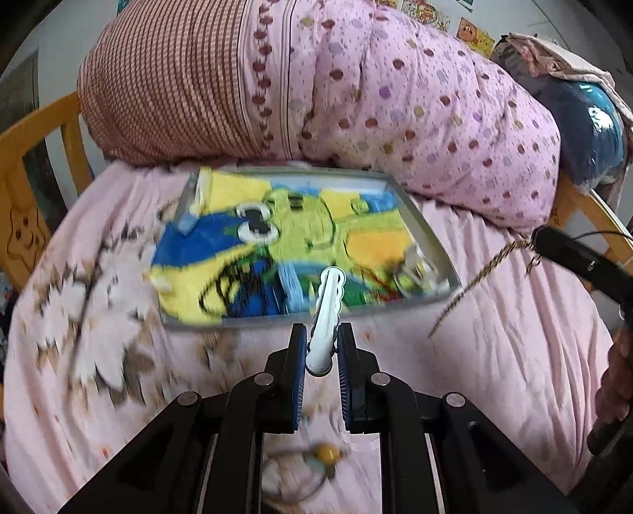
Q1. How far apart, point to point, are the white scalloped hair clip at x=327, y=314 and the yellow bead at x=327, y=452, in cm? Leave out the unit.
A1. 12

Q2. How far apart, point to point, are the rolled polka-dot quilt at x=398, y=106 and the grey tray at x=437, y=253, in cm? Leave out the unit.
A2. 23

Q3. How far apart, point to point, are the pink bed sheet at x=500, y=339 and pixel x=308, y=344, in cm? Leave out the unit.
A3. 30

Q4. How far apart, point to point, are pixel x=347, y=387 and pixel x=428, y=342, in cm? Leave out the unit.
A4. 22

